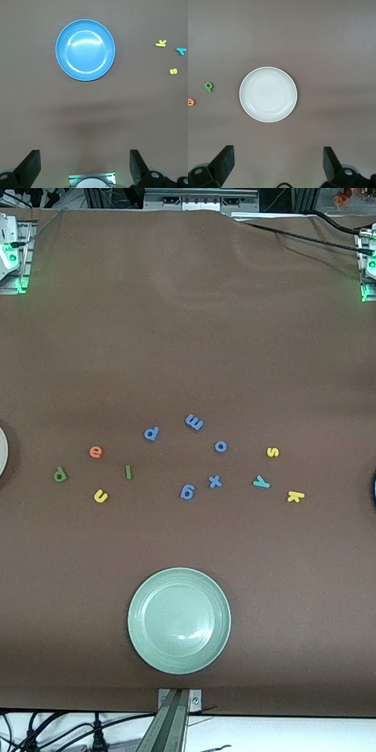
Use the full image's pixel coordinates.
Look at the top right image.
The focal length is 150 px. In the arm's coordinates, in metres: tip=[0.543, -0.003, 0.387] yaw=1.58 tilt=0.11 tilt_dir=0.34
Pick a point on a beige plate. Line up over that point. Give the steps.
Beige plate: at (268, 94)
Where the gripper would land: (282, 88)
Error right in the image ~ -0.049 m
Error up in the image ~ -0.023 m
Image right, in the arm's axes = (cos(yaw), sin(yaw)) = (cos(1.58), sin(1.58)) = (-0.009, 1.000)
Image up, in the arm's axes = (-sin(yaw), cos(yaw)) = (-1.000, -0.009)
Move = error right * image right + error up * image up = -0.049 * (-0.009, 1.000) + (-0.023) * (-1.000, -0.009) = (0.023, -0.049) m
Goal = tip + move = (0.543, -0.003) + (0.023, -0.049) = (0.566, -0.052) m
Length of the move = sqrt(0.023**2 + (-0.049)**2) = 0.054 m
Lined up before moving (within 0.02 m)? 0.054 >= 0.02, so no
